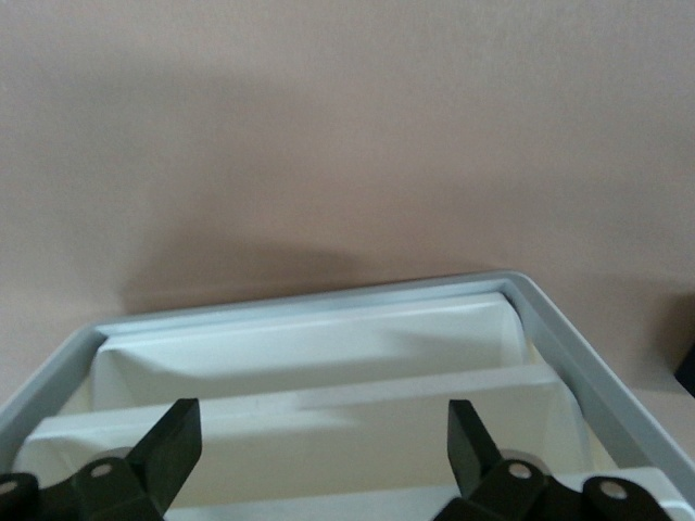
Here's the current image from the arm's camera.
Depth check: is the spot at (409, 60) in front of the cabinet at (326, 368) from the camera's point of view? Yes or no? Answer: yes
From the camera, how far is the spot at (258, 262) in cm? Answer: 26.3
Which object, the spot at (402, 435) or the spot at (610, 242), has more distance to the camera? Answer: spot at (610, 242)
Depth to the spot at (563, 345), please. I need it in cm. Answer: 19.6
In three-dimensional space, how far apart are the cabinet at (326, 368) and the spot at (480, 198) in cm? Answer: 14.2
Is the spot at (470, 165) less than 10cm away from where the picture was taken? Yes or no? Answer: no
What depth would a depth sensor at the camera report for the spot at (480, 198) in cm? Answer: 24.3
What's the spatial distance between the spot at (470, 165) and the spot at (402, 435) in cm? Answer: 14.7
